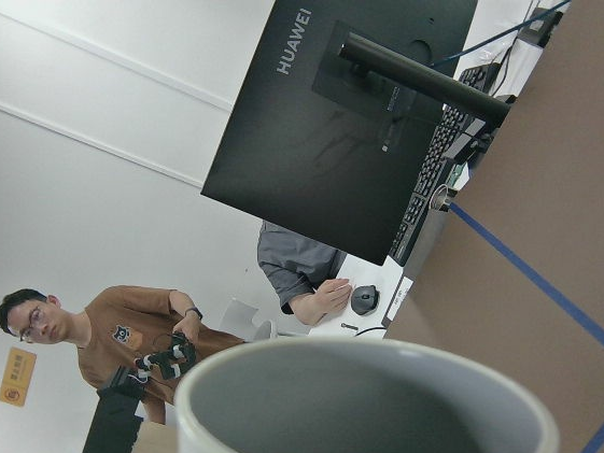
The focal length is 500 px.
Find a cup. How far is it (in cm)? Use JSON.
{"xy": [299, 425], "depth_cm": 15.2}
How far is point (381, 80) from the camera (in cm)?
79.0
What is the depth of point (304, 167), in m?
0.765
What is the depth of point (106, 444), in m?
1.602
